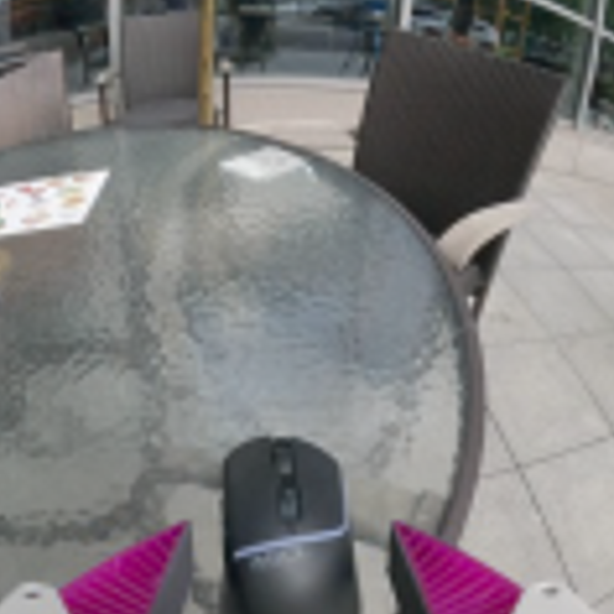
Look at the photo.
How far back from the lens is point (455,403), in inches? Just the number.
11.3
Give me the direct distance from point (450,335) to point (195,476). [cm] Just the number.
21.5
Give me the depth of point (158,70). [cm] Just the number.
216.8
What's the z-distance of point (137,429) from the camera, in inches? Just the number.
9.8
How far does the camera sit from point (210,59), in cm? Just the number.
105.2
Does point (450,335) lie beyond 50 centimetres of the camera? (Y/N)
N.
